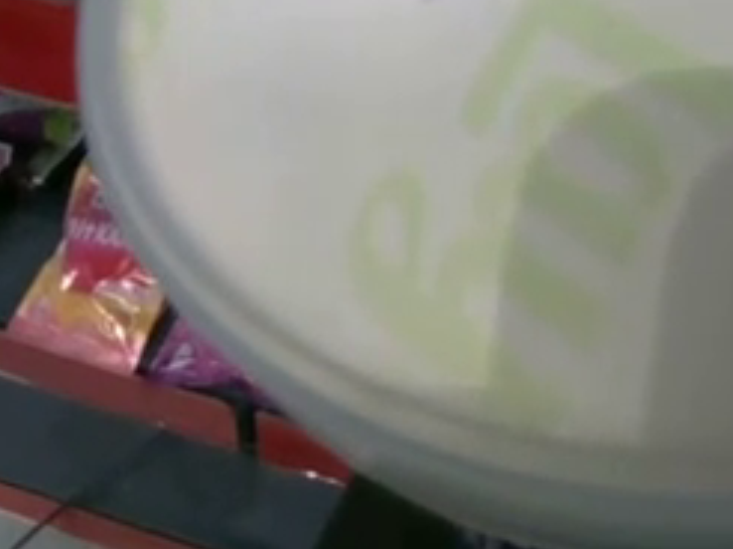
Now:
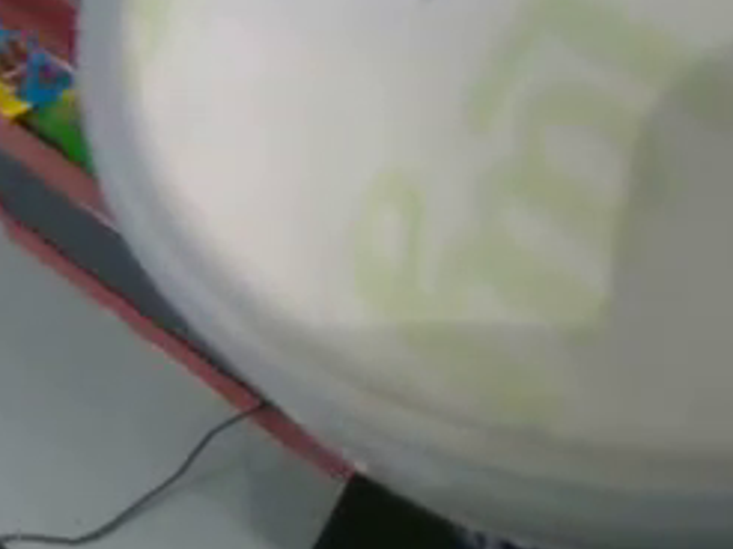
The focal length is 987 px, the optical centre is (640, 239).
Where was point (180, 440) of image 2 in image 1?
out of view
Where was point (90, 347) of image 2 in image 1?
out of view
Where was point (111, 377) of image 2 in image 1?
out of view
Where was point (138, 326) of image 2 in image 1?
out of view
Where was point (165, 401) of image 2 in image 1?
out of view
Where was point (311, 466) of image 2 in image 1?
out of view
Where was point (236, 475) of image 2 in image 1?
out of view
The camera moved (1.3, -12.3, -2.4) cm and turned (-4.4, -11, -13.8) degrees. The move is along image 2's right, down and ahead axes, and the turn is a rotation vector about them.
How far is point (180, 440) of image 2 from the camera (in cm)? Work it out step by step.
Same point in image 1: out of view, so can't triangulate
Depth by eye ≈ 116.5 cm
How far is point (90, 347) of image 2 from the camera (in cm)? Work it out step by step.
Same point in image 1: out of view, so can't triangulate
Depth by eye ≈ 120.9 cm
